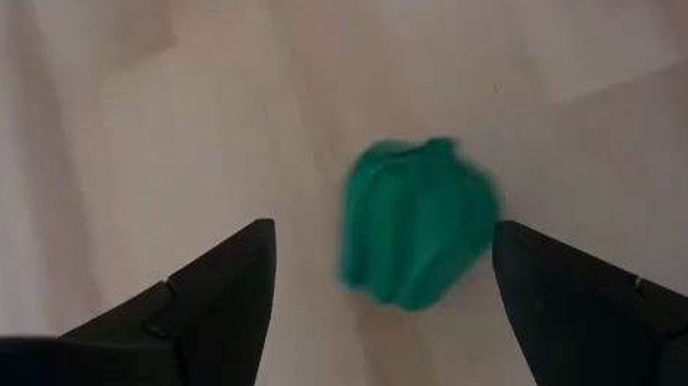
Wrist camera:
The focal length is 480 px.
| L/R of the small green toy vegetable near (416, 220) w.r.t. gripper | Right. |
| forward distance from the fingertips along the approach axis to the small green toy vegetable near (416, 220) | 3 cm. |
